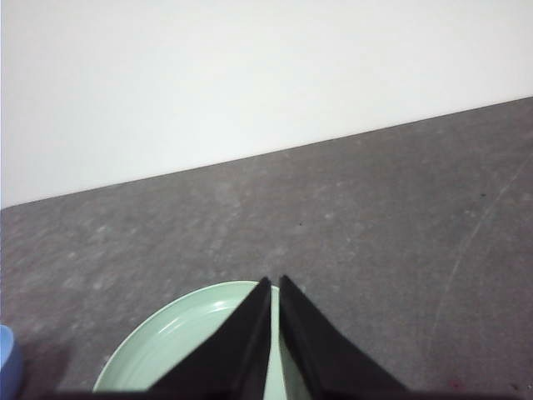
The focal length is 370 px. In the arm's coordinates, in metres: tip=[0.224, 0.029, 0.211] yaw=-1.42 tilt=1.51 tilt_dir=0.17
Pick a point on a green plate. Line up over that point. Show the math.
Green plate: at (180, 346)
Spot straight below the gripper: below the image
Error right in the image ≈ -0.154 m
Error up in the image ≈ 0.179 m
Image right, in the arm's axes = (cos(yaw), sin(yaw)) = (cos(-1.42), sin(-1.42)) = (0.150, -0.989)
Image up, in the arm's axes = (-sin(yaw), cos(yaw)) = (0.989, 0.150)
Move = error right * image right + error up * image up = -0.154 * (0.150, -0.989) + 0.179 * (0.989, 0.150) = (0.154, 0.179) m
Target = tip + move = (0.224, 0.029) + (0.154, 0.179) = (0.378, 0.208) m
Length of the move = sqrt(0.154^2 + 0.179^2) = 0.236 m
Lined up already (within 0.02 m)? 0.236 >= 0.02, so no
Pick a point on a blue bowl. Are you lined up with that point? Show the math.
Blue bowl: at (9, 360)
Spot straight below the gripper: below the image
Error right in the image ≈ -0.298 m
Error up in the image ≈ 0.155 m
Image right, in the arm's axes = (cos(yaw), sin(yaw)) = (cos(-1.42), sin(-1.42)) = (0.150, -0.989)
Image up, in the arm's axes = (-sin(yaw), cos(yaw)) = (0.989, 0.150)
Move = error right * image right + error up * image up = -0.298 * (0.150, -0.989) + 0.155 * (0.989, 0.150) = (0.109, 0.318) m
Target = tip + move = (0.224, 0.029) + (0.109, 0.318) = (0.333, 0.347) m
Length of the move = sqrt(0.109^2 + 0.318^2) = 0.336 m
Lined up (within 0.02 m)? 0.336 >= 0.02, so no
